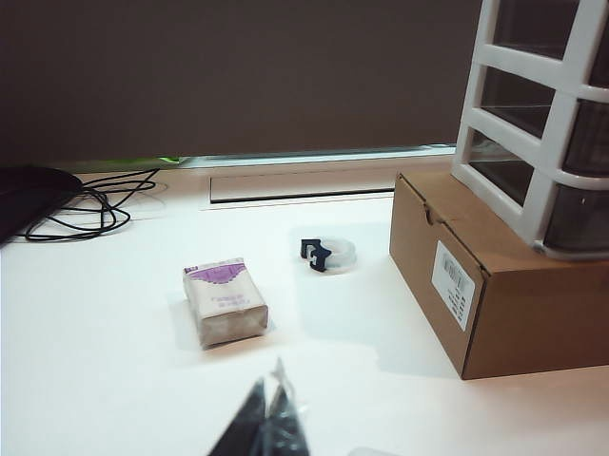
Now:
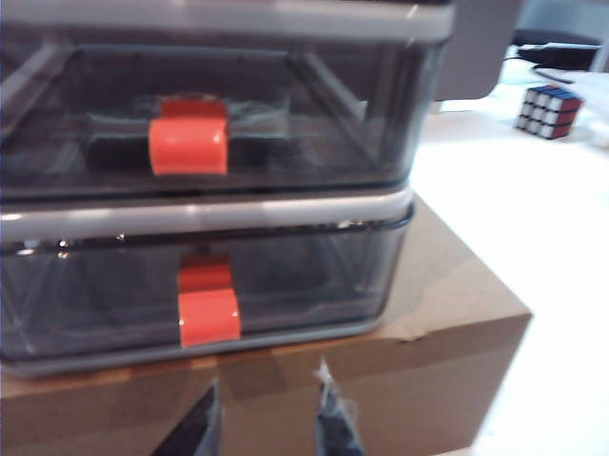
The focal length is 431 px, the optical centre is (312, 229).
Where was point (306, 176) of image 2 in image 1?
out of view
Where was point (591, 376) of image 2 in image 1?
out of view
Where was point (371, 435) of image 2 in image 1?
out of view
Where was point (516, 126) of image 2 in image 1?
out of view
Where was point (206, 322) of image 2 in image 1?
out of view
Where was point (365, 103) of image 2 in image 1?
out of view
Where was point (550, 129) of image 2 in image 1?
out of view
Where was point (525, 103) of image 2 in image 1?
out of view
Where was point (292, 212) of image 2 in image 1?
out of view
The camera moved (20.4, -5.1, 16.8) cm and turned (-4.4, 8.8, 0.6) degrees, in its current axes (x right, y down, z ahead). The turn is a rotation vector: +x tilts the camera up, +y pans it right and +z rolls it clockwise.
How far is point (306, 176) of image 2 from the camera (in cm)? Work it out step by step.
In image 1: out of view, so can't triangulate
Depth by eye ~ 13.0 cm
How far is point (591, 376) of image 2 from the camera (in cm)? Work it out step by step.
In image 1: out of view, so can't triangulate
Depth by eye ~ 27.0 cm
